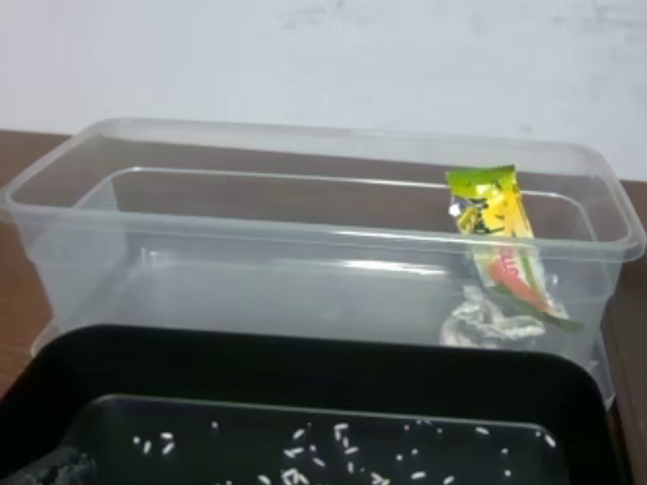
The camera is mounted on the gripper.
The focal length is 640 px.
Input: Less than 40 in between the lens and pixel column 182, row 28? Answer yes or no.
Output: yes
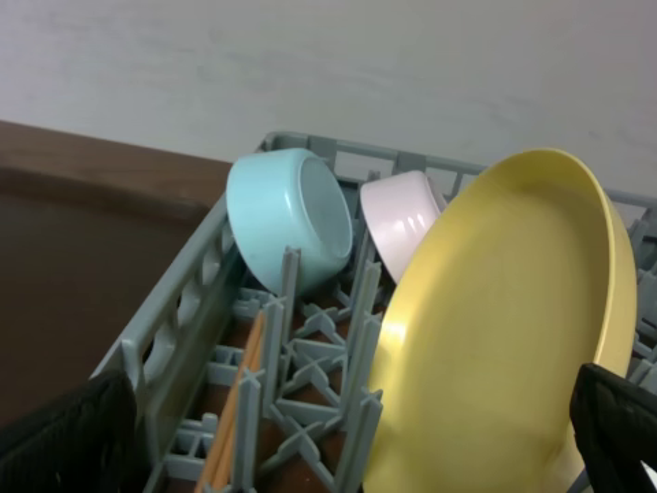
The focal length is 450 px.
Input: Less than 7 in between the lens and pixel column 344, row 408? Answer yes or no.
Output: no
